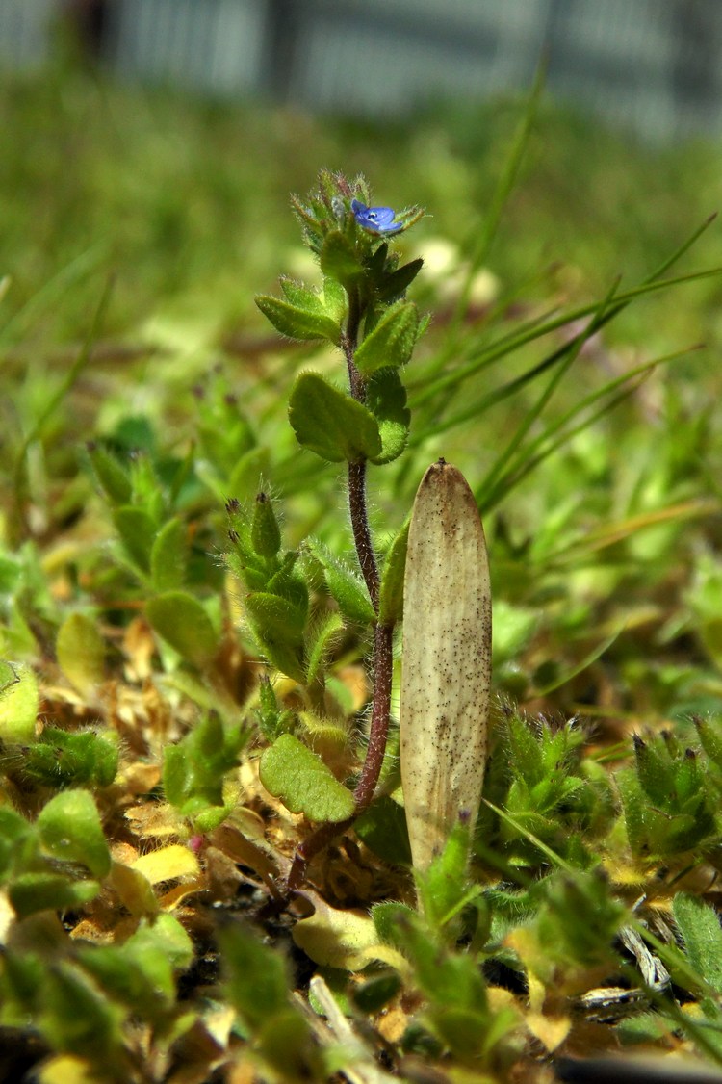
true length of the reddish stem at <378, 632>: 4.7 centimetres
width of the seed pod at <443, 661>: 0.6 centimetres
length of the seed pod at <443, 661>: 3.1 centimetres
